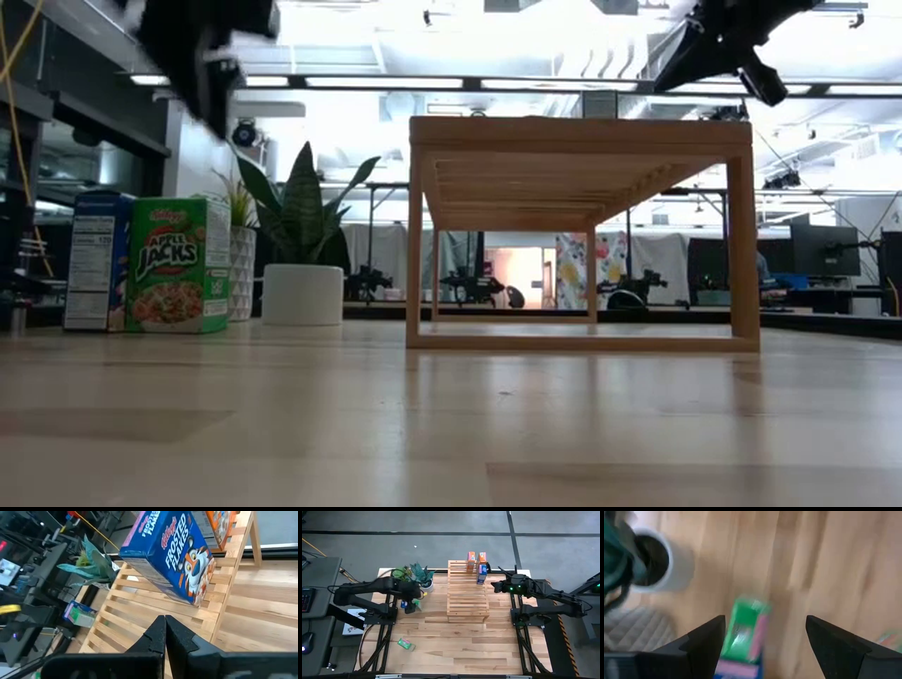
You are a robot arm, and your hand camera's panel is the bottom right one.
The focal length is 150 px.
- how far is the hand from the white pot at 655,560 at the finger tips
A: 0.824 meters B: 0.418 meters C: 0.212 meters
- C
